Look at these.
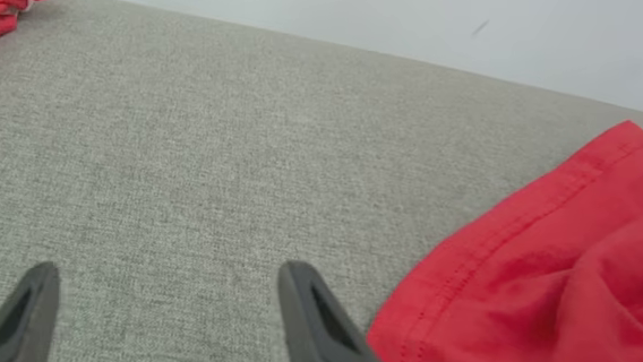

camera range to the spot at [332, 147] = 0.268 meters.
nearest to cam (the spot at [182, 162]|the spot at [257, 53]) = The spot at [182, 162].
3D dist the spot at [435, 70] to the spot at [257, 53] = 0.133 meters.
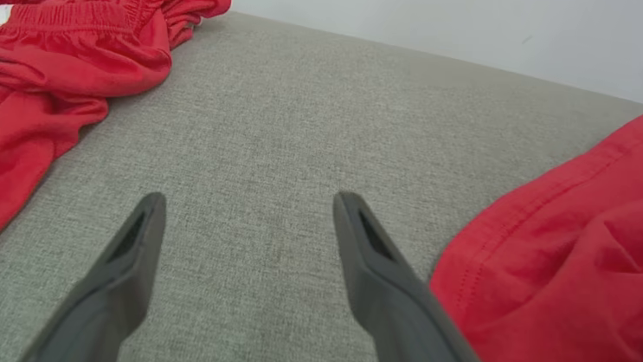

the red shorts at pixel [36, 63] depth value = 0.183 meters.
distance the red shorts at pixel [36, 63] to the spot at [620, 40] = 0.683 meters.
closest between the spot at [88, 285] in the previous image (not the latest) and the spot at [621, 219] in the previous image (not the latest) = The spot at [88, 285] in the previous image (not the latest).
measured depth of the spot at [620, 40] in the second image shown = 0.606 meters.
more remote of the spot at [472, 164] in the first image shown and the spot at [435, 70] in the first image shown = The spot at [435, 70] in the first image shown.
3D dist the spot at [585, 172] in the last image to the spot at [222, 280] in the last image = 0.231 meters.
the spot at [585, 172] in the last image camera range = 0.282 meters.
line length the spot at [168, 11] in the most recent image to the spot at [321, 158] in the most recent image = 0.174 meters.
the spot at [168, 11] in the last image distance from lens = 0.298 meters.
